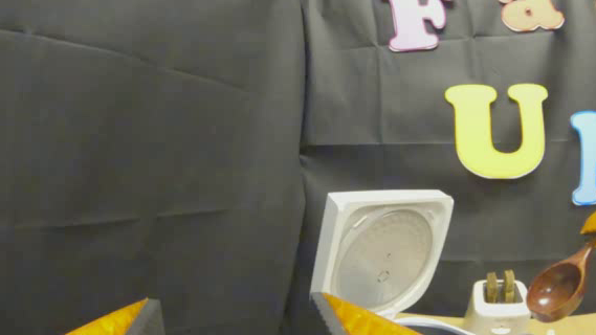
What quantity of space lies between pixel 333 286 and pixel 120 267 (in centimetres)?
49.6

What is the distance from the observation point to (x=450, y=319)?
0.822 metres

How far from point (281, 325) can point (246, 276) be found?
0.321 meters

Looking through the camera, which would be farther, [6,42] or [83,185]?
[83,185]

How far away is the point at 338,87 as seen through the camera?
127.4 cm

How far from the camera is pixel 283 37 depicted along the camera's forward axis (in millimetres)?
1273

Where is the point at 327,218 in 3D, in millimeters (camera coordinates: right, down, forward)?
(47, 89, 511)

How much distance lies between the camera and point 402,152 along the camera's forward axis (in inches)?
43.83

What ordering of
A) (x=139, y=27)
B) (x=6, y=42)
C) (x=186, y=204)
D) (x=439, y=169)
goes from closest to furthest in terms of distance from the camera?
(x=6, y=42) < (x=139, y=27) < (x=186, y=204) < (x=439, y=169)

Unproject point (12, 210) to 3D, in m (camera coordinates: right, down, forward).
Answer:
(-0.525, 0.103, 0.452)

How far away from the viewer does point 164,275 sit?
2.564ft

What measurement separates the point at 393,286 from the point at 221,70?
819mm

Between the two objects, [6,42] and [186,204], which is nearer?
[6,42]

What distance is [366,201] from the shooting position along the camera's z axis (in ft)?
1.605

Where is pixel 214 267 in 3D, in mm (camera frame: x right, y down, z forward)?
(-237, 340, 926)

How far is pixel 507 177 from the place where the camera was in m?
0.913

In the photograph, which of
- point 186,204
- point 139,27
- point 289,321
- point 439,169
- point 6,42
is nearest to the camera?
point 6,42

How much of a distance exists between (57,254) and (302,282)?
0.854 m

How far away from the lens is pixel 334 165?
122.2cm

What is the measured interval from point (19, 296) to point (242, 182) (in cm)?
73.7

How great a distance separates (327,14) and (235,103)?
72.7 centimetres

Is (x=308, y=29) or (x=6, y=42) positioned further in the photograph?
(x=308, y=29)

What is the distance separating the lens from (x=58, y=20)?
1.651ft
